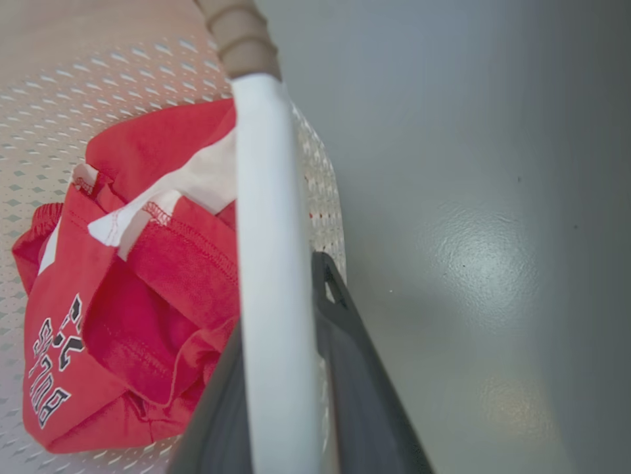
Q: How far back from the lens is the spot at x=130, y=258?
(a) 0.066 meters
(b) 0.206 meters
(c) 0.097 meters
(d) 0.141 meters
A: d
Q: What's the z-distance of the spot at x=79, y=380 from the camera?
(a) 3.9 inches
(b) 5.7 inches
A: b
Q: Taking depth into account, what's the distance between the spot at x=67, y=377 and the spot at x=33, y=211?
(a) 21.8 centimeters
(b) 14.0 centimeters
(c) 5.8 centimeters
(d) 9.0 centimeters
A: b
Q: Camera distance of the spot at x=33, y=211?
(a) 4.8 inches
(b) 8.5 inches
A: b
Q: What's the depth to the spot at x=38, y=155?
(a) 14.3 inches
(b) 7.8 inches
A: b
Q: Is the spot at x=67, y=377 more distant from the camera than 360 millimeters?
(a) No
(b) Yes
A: a
